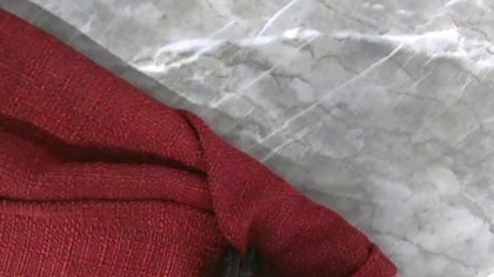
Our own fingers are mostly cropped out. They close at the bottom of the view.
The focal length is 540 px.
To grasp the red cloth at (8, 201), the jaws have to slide left.
